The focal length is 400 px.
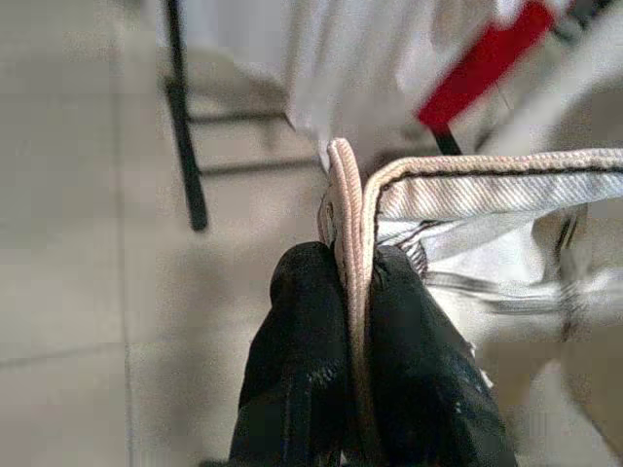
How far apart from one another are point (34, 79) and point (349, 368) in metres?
1.043

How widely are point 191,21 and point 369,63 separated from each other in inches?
11.74

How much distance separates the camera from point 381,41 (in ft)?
2.120

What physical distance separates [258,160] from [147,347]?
1.405 feet

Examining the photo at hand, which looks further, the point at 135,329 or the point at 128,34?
the point at 128,34

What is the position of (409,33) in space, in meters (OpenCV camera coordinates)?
(0.144, -0.303, 0.607)

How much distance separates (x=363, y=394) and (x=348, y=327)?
11mm

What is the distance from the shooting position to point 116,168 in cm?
79.6

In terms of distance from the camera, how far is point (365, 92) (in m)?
0.734

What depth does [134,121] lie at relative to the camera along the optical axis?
2.766 ft

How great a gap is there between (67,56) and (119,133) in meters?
0.233

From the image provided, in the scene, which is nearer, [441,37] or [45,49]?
[441,37]

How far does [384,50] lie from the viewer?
653 mm

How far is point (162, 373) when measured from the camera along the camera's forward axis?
2.063 feet

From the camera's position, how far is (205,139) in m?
0.851

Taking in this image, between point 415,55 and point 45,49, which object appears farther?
point 45,49

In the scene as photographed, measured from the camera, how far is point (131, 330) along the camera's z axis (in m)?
0.653

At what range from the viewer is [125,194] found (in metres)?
0.776

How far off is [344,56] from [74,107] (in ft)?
1.890

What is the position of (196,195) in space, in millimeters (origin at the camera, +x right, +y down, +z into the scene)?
(-236, -72, 790)

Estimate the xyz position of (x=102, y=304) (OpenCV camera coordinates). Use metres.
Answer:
(-0.358, 0.122, 0.667)
